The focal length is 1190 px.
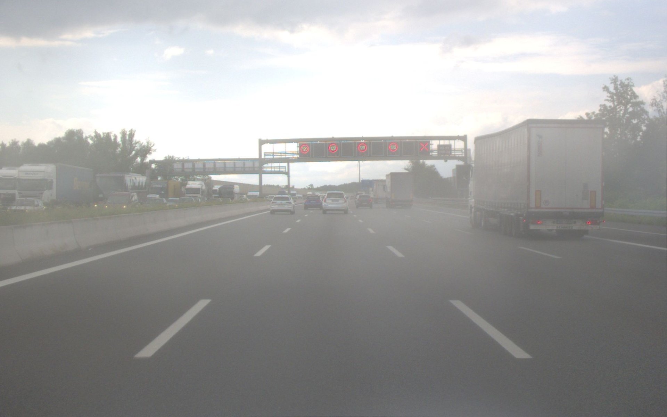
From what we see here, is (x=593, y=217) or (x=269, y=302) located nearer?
(x=269, y=302)

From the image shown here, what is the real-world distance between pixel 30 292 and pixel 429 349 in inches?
334

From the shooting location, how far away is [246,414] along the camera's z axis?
27.4ft

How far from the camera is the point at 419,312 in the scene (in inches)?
605

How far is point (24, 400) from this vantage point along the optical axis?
28.9 feet

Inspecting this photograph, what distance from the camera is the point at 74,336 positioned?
12782 mm

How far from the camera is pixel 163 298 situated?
17262 millimetres

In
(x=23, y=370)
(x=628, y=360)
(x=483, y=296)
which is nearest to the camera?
(x=23, y=370)

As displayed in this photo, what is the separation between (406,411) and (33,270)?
1605 centimetres

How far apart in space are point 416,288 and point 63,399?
438 inches

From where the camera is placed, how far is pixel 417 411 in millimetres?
8382

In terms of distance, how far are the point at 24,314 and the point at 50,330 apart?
67.8 inches

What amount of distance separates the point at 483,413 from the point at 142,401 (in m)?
2.48

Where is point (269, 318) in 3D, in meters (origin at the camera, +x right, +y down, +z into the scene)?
(-0.75, 1.39, 14.56)

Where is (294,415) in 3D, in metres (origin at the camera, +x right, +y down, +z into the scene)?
(-0.26, 1.46, 8.27)

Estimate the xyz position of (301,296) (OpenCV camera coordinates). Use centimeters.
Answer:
(-45, 137, 1778)

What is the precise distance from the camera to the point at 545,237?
1504 inches

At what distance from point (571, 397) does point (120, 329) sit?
6063 mm

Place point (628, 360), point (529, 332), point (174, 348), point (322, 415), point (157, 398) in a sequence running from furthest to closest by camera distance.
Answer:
point (529, 332) → point (174, 348) → point (628, 360) → point (157, 398) → point (322, 415)

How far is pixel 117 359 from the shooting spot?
36.2ft

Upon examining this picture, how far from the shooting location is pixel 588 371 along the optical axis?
10471 mm

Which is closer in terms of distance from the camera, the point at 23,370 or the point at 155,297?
the point at 23,370

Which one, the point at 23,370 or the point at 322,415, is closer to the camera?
the point at 322,415
